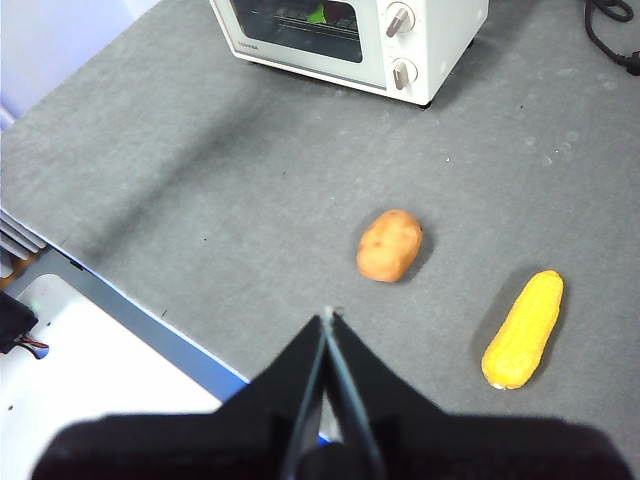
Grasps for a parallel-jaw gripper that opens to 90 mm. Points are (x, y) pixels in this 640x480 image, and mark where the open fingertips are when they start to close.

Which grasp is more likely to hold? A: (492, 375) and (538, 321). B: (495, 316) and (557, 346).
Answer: B

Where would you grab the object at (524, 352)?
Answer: [[495, 315], [557, 348]]

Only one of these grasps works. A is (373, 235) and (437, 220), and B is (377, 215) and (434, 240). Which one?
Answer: B

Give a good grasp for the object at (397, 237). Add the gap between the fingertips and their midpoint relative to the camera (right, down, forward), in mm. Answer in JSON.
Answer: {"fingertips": [[360, 234], [420, 267]], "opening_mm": 81, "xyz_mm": [70, 13, 510]}

